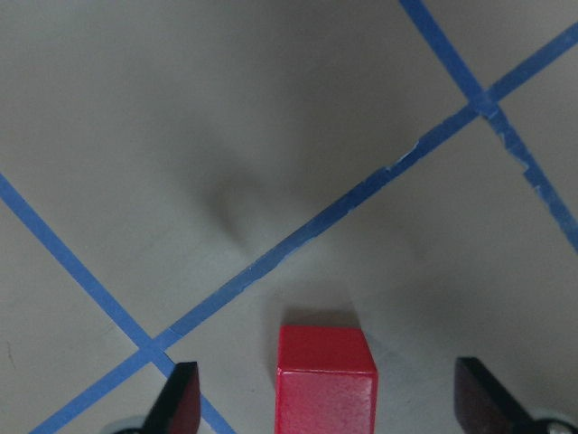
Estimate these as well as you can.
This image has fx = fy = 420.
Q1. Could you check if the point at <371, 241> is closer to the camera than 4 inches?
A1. No

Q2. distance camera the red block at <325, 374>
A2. 7.7 inches

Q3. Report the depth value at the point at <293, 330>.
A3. 9.3 inches

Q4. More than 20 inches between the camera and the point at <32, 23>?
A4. No

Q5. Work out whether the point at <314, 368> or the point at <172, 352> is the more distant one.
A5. The point at <172, 352>

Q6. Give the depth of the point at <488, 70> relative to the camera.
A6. 8.6 inches

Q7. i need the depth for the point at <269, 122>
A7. 8.7 inches

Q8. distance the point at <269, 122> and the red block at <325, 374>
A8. 5.1 inches

